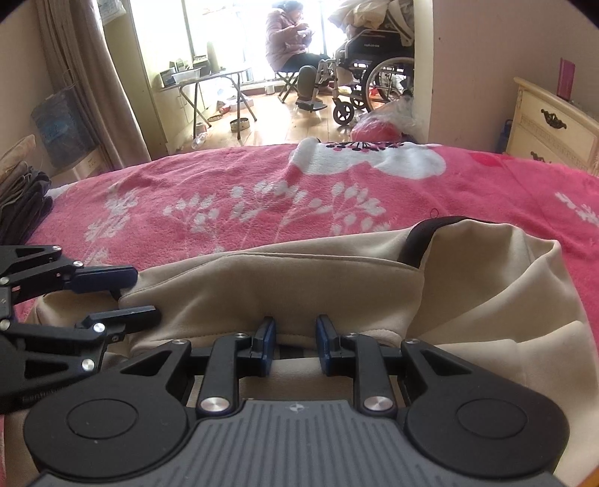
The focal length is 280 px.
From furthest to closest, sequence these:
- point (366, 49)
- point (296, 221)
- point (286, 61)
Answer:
point (286, 61)
point (366, 49)
point (296, 221)

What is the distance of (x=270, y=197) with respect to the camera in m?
0.259

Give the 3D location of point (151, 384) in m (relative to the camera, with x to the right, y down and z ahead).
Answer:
(-0.037, 0.033, 0.060)

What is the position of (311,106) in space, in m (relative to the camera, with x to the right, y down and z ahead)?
(0.100, -1.025, 1.715)

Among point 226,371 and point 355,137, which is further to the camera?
point 355,137

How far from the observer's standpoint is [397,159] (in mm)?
295

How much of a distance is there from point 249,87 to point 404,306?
297.0 cm

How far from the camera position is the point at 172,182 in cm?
30.8

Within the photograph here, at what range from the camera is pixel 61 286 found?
0.468 ft

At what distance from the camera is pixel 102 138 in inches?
43.36

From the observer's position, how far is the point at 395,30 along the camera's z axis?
1.049m

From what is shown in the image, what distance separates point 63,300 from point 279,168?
255mm

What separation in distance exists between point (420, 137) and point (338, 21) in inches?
32.98

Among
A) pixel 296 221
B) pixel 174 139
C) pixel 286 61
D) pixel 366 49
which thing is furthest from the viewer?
pixel 286 61

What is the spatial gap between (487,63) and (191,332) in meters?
1.421

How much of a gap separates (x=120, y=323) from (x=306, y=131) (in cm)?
179.9

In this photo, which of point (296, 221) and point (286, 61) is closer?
point (296, 221)

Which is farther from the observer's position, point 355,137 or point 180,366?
point 355,137

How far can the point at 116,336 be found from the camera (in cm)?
13.7

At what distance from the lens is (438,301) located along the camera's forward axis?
0.154m

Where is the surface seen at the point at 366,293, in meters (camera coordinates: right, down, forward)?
(0.038, 0.020, 0.148)

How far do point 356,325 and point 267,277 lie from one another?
0.180 feet

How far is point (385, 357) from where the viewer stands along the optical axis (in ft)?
0.280
